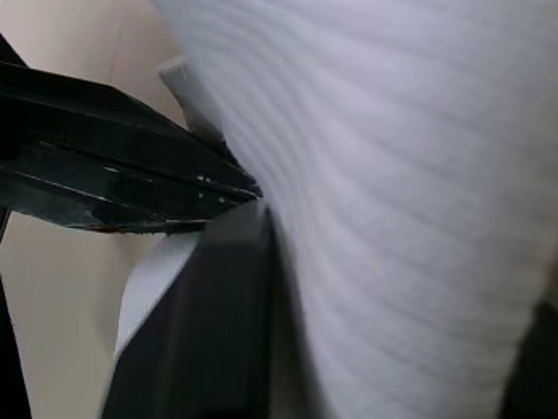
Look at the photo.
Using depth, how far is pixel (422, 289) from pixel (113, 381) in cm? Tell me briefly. Around 3.3 cm, point to point.
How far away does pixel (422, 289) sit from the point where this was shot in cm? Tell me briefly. The camera is 6.0 cm from pixel (422, 289).
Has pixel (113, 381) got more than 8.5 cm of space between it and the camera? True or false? False
